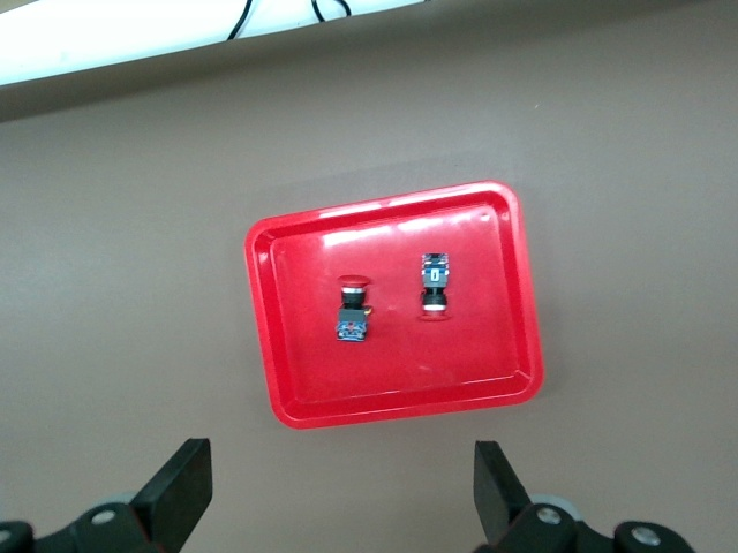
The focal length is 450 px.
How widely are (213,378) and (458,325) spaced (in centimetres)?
32.7

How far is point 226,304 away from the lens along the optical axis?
1.914 feet

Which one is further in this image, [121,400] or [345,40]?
[121,400]

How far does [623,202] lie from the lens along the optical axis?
52.6cm

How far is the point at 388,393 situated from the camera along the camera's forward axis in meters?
0.567

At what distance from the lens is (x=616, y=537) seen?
0.101 meters

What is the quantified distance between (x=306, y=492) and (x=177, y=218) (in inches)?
15.72

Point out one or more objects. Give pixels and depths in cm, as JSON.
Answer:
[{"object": "tray", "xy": [392, 410], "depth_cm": 54.2}]

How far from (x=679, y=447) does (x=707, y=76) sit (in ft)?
1.433

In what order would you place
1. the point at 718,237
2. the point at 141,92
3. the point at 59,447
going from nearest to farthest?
the point at 718,237 → the point at 141,92 → the point at 59,447

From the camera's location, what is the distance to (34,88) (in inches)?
23.38

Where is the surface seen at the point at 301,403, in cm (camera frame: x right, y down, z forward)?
(-9.2, 15.8, 57.5)

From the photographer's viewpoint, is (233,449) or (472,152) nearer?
(472,152)

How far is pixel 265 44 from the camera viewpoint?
21.96 inches

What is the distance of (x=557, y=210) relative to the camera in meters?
0.534

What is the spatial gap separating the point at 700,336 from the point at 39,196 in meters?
0.864

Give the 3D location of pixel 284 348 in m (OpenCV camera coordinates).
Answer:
(-0.113, 0.086, 0.574)

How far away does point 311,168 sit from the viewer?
1.840 ft
